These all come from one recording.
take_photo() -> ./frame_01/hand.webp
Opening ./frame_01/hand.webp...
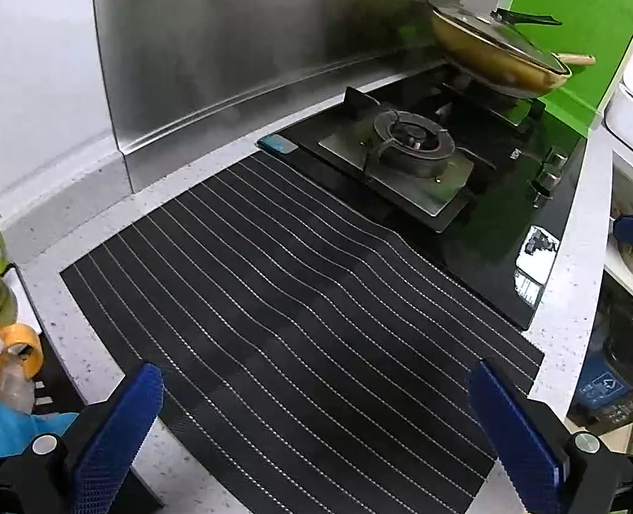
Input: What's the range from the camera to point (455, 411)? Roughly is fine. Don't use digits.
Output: Thirty centimetres.
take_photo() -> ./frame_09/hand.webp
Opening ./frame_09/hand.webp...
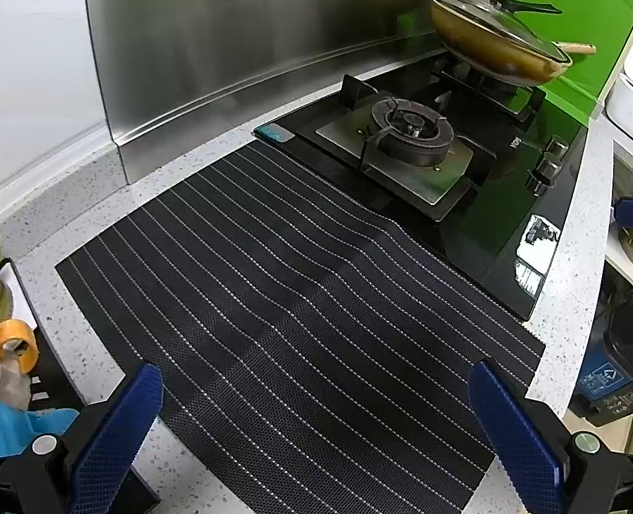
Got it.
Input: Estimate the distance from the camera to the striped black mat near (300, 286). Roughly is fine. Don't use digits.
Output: Thirty-five centimetres.
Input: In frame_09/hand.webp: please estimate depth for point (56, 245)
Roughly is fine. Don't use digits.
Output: Thirty-four centimetres.
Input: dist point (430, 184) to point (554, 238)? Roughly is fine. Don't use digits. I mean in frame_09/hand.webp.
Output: Nineteen centimetres.
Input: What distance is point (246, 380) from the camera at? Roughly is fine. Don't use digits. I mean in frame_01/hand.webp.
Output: Twenty-nine centimetres.
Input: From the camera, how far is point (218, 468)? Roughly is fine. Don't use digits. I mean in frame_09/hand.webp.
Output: Twenty-four centimetres.
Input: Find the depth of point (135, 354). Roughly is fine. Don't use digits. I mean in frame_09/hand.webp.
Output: Twenty-eight centimetres.
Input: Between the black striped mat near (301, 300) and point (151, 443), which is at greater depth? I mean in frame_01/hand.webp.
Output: The black striped mat near (301, 300).
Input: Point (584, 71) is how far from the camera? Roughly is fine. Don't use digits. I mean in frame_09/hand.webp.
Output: Seventy-three centimetres.
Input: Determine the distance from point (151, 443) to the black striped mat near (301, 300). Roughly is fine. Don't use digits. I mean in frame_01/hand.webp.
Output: Nineteen centimetres.
